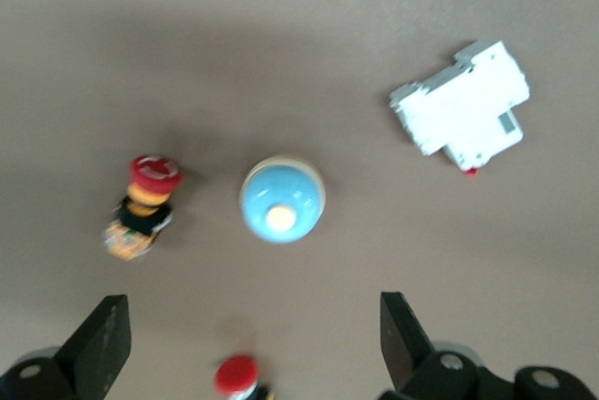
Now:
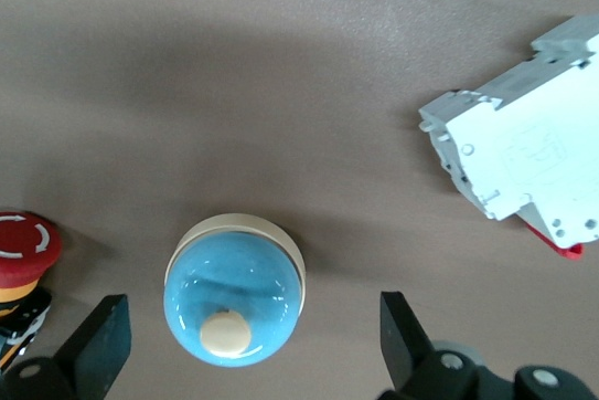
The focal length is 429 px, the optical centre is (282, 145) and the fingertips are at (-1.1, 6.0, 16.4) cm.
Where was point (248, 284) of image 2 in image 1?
[292, 193]
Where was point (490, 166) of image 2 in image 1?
[423, 125]
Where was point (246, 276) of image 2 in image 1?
[290, 188]
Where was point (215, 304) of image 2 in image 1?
[274, 203]
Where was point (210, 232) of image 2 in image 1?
[268, 166]
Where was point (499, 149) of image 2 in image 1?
[428, 115]
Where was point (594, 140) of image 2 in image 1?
[479, 110]
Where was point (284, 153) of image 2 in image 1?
[311, 120]
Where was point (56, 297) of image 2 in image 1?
[175, 208]
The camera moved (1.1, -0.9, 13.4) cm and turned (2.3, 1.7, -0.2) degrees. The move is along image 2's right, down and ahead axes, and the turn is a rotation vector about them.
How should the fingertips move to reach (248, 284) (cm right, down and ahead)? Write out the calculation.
In image 1: (292, 193)
Lens distortion: small
Corrected for the turn = (292, 193) rotated by (-2.3, -1.7, 0.2) degrees = (279, 211)
Disparity in y = 211 - 284 = -73 px
Pixels from centre = 211 - 145 = 66 px
Depth = (focal length × move down - pixels from centre × move ahead) / disparity = (429 × (-0.9) - 66 × 13.4) / (-73) = (-386.1 - 884.4) / (-73) = -1270.5 / (-73) = 17.4 cm
Right of the camera = (x - centre x) × depth / focal length = (248 - 282) × 17.4 / 429 = -1.4 cm
Down from the camera = (y - centre y) × depth / focal length = (284 - 145) × 17.4 / 429 = 5.6 cm
Offset = (right, down, depth) - fingertips = (-1.4, 5.6, 17.4) - (-1.1, 6.0, 16.4) = (-0.3, -0.4, 1.0) cm
Between the fingers? maybe
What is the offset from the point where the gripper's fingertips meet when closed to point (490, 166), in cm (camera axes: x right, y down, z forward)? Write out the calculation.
In image 1: (423, 125)
Lens distortion: small
Corrected for the turn = (423, 125) rotated by (-2.3, -1.7, 0.2) degrees = (409, 143)
Disparity in x = 409 - 490 = -81 px
Pixels from centre = 409 - 282 = 127 px
Depth = (focal length × move right - pixels from centre × move ahead) / disparity = (429 × 1.1 - 127 × 13.4) / (-81) = (471.9 - 1701.8) / (-81) = -1229.9 / (-81) = 15.2 cm
Right of the camera = (x - centre x) × depth / focal length = (490 - 282) × 15.2 / 429 = 7.4 cm
Down from the camera = (y - centre y) × depth / focal length = (166 - 145) × 15.2 / 429 = 0.7 cm
Offset = (right, down, depth) - fingertips = (7.4, 0.7, 15.2) - (-1.1, 6.0, 16.4) = (8.5, -5.3, -1.2) cm
Between the fingers? no
